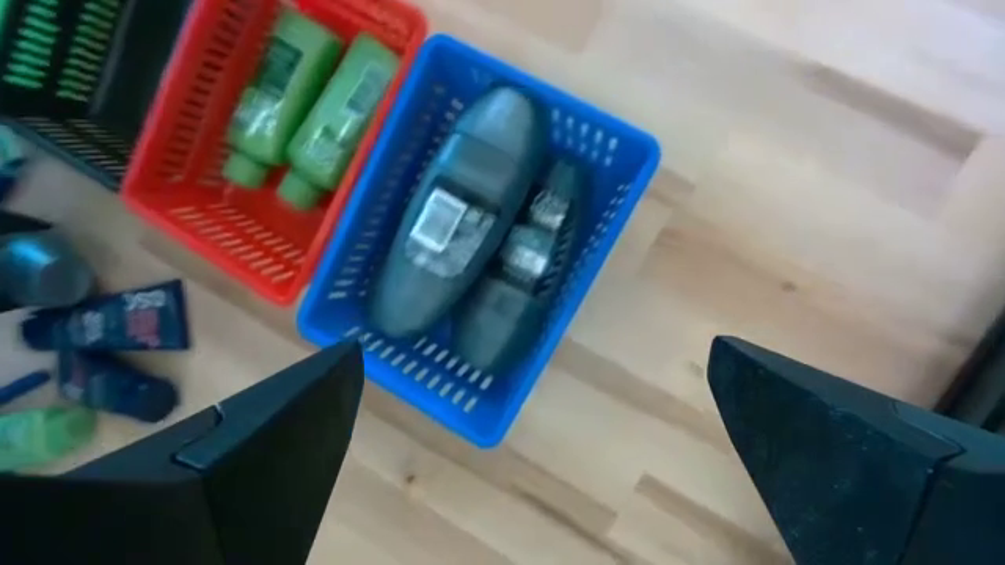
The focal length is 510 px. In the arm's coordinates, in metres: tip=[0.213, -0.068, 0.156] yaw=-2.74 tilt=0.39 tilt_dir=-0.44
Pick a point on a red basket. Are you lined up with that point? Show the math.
Red basket: at (259, 237)
Going straight down, the gripper lands at: (604, 296)
Gap right in the picture ≈ -0.188 m
Gap up in the picture ≈ 0.030 m
Picture right, in the arm's axes = (cos(yaw), sin(yaw)) = (cos(-2.74), sin(-2.74)) = (-0.920, -0.391)
Picture up, in the arm's axes = (-sin(yaw), cos(yaw)) = (0.391, -0.920)
Move = gap right × picture right + gap up × picture up = -0.188 × (-0.920, -0.391) + 0.030 × (0.391, -0.920) = (0.185, 0.046) m
Target = tip + move = (0.213, -0.068) + (0.185, 0.046) = (0.398, -0.022) m
Distance to move = √(0.185² + 0.046²) = 0.191 m
Lined up (within 0.02 m)? 0.191 ≥ 0.02, so no
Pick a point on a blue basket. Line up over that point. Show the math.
Blue basket: at (468, 399)
Going straight down, the gripper lands at: (604, 296)
Gap right in the picture ≈ -0.059 m
Gap up in the picture ≈ -0.047 m
Picture right, in the arm's axes = (cos(yaw), sin(yaw)) = (cos(-2.74), sin(-2.74)) = (-0.920, -0.391)
Picture up, in the arm's axes = (-sin(yaw), cos(yaw)) = (0.391, -0.920)
Move = gap right × picture right + gap up × picture up = -0.059 × (-0.920, -0.391) + (-0.047) × (0.391, -0.920) = (0.036, 0.066) m
Target = tip + move = (0.213, -0.068) + (0.036, 0.066) = (0.249, -0.002) m
Distance to move = √(0.036² + 0.066²) = 0.075 m
Already lined up (within 0.02 m)? 0.075 ≥ 0.02, so no
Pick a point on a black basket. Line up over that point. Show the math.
Black basket: at (85, 47)
Going straight down, the gripper lands at: (604, 296)
Gap right in the picture ≈ -0.311 m
Gap up in the picture ≈ 0.145 m
Picture right, in the arm's axes = (cos(yaw), sin(yaw)) = (cos(-2.74), sin(-2.74)) = (-0.920, -0.391)
Picture up, in the arm's axes = (-sin(yaw), cos(yaw)) = (0.391, -0.920)
Move = gap right × picture right + gap up × picture up = -0.311 × (-0.920, -0.391) + 0.145 × (0.391, -0.920) = (0.343, -0.012) m
Target = tip + move = (0.213, -0.068) + (0.343, -0.012) = (0.556, -0.080) m
Distance to move = √(0.343² + (-0.012)²) = 0.343 m
Already lined up (within 0.02 m)? 0.343 ≥ 0.02, so no
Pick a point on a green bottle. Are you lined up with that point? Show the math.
Green bottle: at (330, 134)
Going straight down, the gripper lands at: (604, 296)
Gap right in the picture ≈ -0.137 m
Gap up in the picture ≈ 0.083 m
Picture right, in the arm's axes = (cos(yaw), sin(yaw)) = (cos(-2.74), sin(-2.74)) = (-0.920, -0.391)
Picture up, in the arm's axes = (-sin(yaw), cos(yaw)) = (0.391, -0.920)
Move = gap right × picture right + gap up × picture up = -0.137 × (-0.920, -0.391) + 0.083 × (0.391, -0.920) = (0.158, -0.023) m
Target = tip + move = (0.213, -0.068) + (0.158, -0.023) = (0.371, -0.091) m
Distance to move = √(0.158² + (-0.023)²) = 0.160 m
Lined up (within 0.02 m)? 0.160 ≥ 0.02, so no
